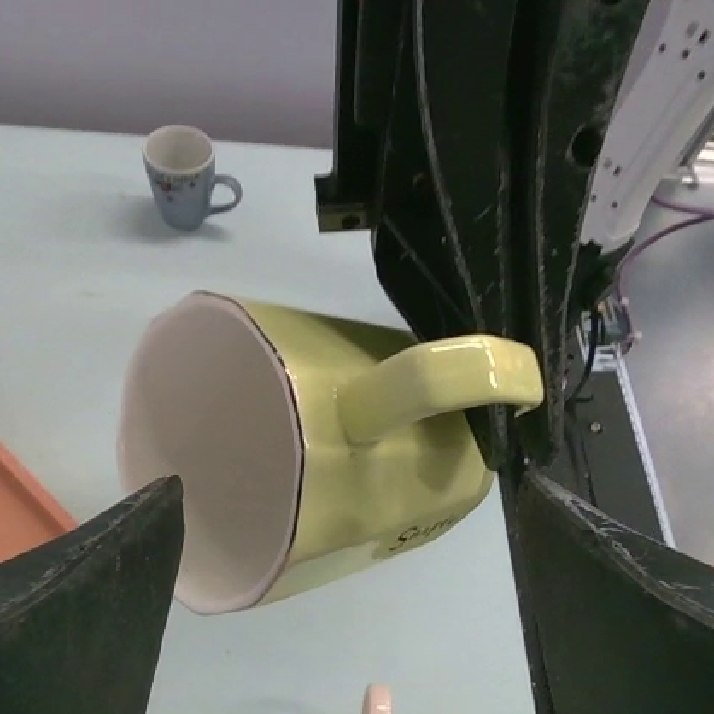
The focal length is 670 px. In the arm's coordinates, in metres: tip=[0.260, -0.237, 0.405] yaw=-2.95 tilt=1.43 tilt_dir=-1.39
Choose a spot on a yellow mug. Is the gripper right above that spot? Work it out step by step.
Yellow mug: pixel (315, 436)
Spot straight below the gripper: (345, 514)
Error right in the picture: about -0.009 m
Error up in the picture: about 0.013 m
Picture right, in the arm's axes = (cos(yaw), sin(yaw)) = (cos(-2.95), sin(-2.95)) = (-0.982, -0.190)
Picture up, in the arm's axes = (-sin(yaw), cos(yaw)) = (0.190, -0.982)
Move = error right * picture right + error up * picture up = -0.009 * (-0.982, -0.190) + 0.013 * (0.190, -0.982) = (0.011, -0.011) m
Goal = tip + move = (0.260, -0.237) + (0.011, -0.011) = (0.271, -0.248) m
Length of the move = sqrt(0.011^2 + (-0.011)^2) = 0.016 m
Lined up (within 0.02 m)? 0.016 < 0.02, so yes
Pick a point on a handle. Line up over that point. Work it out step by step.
Handle: pixel (441, 376)
Spot straight below the gripper: (345, 514)
Error right in the picture: about 0.018 m
Error up in the picture: about 0.021 m
Picture right, in the arm's axes = (cos(yaw), sin(yaw)) = (cos(-2.95), sin(-2.95)) = (-0.982, -0.190)
Picture up, in the arm's axes = (-sin(yaw), cos(yaw)) = (0.190, -0.982)
Move = error right * picture right + error up * picture up = 0.018 * (-0.982, -0.190) + 0.021 * (0.190, -0.982) = (-0.014, -0.024) m
Goal = tip + move = (0.260, -0.237) + (-0.014, -0.024) = (0.246, -0.261) m
Length of the move = sqrt((-0.014)^2 + (-0.024)^2) = 0.028 m
Lined up to begin with (within 0.02 m)? 0.028 >= 0.02, so no
